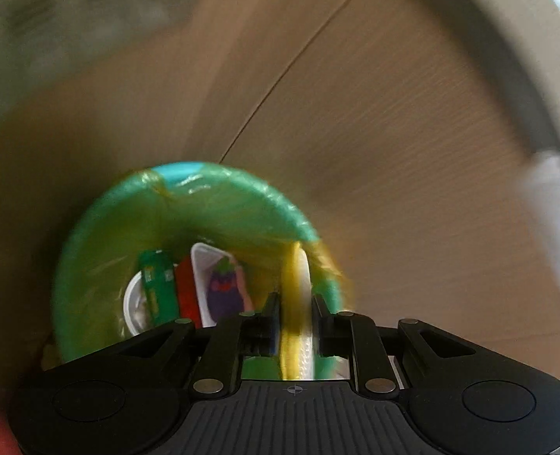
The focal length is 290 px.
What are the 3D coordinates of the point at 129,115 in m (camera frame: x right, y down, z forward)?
(-0.120, -0.089, 0.197)

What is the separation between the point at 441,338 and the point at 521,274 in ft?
0.76

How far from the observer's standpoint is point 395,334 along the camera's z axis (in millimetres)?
91

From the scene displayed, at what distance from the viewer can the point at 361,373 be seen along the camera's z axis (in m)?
0.07

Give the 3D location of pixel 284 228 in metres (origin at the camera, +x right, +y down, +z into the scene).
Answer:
(0.005, 0.002, 0.353)

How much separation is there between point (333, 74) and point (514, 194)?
17.9cm

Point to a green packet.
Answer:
[157,285]

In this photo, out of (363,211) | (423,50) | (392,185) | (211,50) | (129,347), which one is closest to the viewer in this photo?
(129,347)

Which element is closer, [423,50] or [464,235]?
[423,50]

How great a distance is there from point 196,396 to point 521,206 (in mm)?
259

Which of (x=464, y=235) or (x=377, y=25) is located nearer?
(x=377, y=25)

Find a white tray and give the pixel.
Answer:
[207,270]

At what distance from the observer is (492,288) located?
246mm

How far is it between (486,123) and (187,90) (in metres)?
0.26

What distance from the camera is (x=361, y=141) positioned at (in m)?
0.24

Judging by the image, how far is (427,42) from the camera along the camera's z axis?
5.95 inches

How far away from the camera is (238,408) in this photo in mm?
53

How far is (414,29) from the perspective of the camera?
0.490 ft

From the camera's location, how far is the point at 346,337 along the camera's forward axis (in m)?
0.10
